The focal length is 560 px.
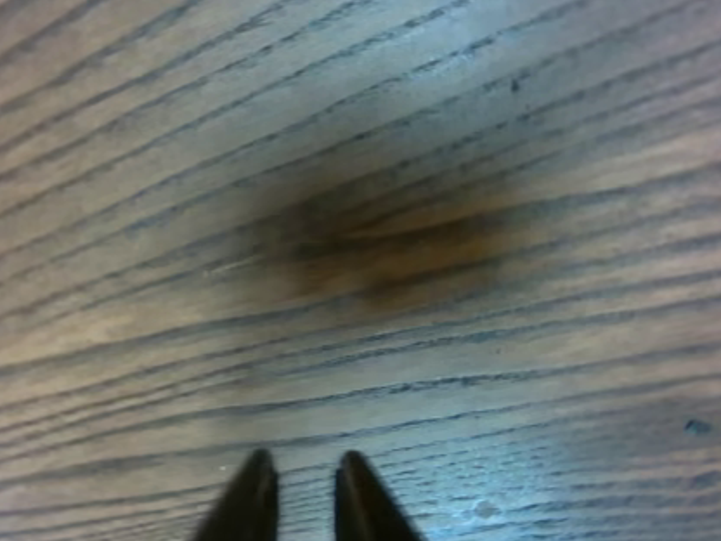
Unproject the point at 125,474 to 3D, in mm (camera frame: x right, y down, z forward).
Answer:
(-61, 53, 140)

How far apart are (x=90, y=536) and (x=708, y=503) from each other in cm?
15.1

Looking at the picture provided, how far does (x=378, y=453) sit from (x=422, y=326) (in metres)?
0.033

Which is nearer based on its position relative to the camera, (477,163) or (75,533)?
(477,163)

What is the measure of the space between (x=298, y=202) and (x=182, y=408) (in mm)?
59

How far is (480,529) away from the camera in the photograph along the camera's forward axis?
0.136 m

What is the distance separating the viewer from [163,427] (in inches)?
5.37

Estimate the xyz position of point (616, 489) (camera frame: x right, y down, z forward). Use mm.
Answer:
(57, 49, 132)

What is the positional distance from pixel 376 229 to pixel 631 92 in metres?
0.056

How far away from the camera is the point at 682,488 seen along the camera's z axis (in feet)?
0.429

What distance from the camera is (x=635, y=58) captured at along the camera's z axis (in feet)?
0.373

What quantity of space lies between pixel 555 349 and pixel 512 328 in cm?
1.0

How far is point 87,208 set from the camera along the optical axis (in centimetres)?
12.6

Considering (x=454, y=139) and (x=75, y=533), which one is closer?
(x=454, y=139)

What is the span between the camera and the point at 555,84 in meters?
0.115

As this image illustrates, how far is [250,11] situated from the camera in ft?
0.380

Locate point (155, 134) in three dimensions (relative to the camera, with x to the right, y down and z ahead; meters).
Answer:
(-0.046, -0.031, 0.122)

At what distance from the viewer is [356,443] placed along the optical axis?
13.4 centimetres

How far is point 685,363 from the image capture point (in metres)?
0.125

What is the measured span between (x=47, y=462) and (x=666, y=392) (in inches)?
5.94
